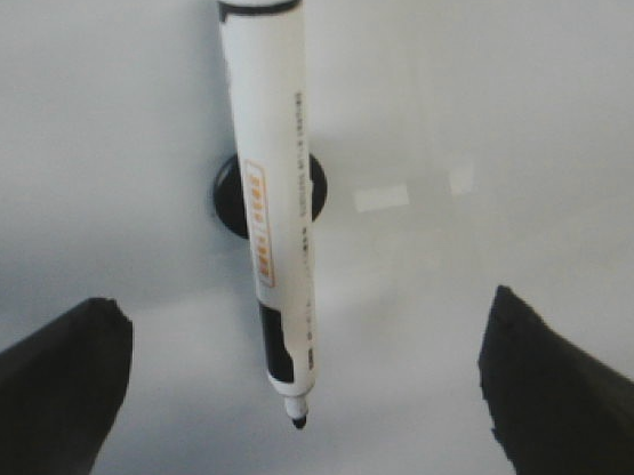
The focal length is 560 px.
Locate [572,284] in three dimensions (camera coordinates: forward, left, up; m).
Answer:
(0.198, -0.089, -0.016)

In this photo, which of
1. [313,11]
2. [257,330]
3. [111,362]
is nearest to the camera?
[111,362]

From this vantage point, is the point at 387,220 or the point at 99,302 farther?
the point at 387,220

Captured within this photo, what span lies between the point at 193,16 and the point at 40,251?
0.07 m

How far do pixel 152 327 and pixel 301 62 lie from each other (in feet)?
0.32

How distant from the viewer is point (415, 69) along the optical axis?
13.7cm

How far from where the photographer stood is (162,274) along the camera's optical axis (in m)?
0.16

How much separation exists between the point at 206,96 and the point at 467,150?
7.3 centimetres

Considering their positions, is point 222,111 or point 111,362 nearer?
point 111,362

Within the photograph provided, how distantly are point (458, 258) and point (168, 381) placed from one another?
0.335ft

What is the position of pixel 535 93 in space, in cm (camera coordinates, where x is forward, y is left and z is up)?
(14.8, -5.7, 3.8)

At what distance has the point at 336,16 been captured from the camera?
12.6 cm

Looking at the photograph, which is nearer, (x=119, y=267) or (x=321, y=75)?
(x=321, y=75)

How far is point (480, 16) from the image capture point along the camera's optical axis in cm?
13.3

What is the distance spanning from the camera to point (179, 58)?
12.4cm

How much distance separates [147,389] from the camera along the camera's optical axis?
0.609ft

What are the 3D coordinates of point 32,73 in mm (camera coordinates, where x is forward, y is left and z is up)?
(119, 61, 35)

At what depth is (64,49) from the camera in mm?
118

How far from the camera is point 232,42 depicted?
0.10m

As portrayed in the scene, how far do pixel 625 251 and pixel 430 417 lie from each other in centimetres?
9.6

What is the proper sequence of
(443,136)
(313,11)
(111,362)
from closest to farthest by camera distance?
(111,362) → (313,11) → (443,136)

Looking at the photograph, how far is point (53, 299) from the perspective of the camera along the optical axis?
0.511ft

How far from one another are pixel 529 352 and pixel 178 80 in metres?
0.09
